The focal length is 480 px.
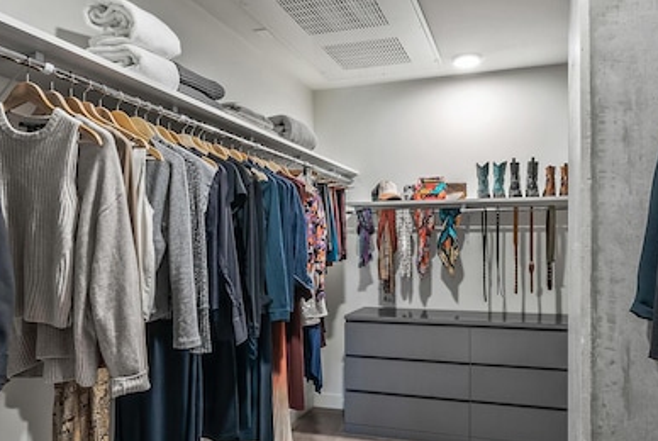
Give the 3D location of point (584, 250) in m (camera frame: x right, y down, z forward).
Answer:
(0.73, 0.09, 1.31)

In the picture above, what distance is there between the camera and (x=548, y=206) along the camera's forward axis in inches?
127

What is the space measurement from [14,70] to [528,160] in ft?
9.98

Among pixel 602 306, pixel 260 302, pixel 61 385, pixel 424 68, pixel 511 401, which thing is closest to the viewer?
pixel 602 306

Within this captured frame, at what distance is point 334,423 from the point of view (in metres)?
3.55

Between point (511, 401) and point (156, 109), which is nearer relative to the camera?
point (156, 109)

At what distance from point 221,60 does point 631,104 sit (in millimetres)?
2207

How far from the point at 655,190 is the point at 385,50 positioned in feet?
7.07

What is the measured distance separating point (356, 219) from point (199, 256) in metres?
2.30

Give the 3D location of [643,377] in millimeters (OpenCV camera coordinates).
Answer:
(860, 428, 1230)

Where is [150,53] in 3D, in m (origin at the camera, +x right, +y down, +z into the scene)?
(-0.62, -0.59, 1.80)

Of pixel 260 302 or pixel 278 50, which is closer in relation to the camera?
pixel 260 302

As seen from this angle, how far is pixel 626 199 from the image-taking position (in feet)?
4.16

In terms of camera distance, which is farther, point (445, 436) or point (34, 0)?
point (445, 436)

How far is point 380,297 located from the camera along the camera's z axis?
383 centimetres

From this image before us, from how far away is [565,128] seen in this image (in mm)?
3358

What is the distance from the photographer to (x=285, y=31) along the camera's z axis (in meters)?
2.83

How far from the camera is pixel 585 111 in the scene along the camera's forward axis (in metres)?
1.31

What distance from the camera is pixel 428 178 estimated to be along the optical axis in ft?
12.0

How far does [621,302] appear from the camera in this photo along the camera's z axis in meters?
1.26

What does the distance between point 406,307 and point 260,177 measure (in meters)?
2.04

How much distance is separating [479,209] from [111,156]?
2.72 m

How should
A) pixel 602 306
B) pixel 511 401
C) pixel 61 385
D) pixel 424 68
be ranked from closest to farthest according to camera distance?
1. pixel 602 306
2. pixel 61 385
3. pixel 511 401
4. pixel 424 68
